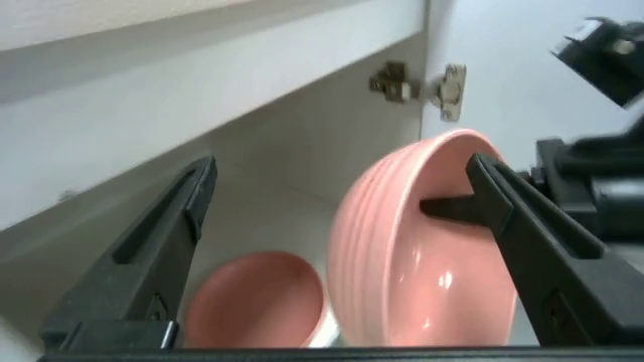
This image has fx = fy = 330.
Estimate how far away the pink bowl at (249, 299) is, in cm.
41.9
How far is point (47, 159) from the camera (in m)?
0.12
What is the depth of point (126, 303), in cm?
6.8
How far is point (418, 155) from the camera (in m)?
0.15
